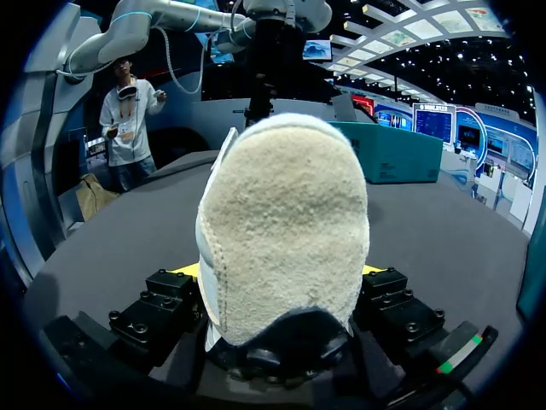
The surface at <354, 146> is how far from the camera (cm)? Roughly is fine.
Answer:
45 cm
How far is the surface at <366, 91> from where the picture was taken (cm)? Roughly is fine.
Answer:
466 cm
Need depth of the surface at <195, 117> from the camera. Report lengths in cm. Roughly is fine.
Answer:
222 cm
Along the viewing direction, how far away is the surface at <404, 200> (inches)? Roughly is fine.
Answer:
12 in
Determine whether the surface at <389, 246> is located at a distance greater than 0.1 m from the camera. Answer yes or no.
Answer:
Yes
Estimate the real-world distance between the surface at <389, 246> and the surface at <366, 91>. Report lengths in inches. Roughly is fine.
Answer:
249 in
